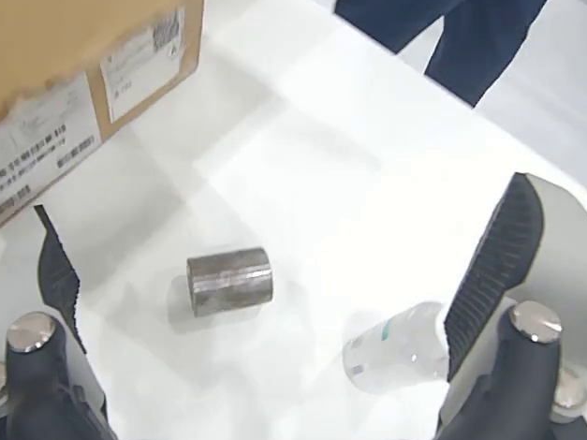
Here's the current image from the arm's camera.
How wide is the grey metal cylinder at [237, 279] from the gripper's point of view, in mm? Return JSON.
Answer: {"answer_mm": 32}
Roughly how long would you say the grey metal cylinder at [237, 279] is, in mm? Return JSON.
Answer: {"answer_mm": 47}
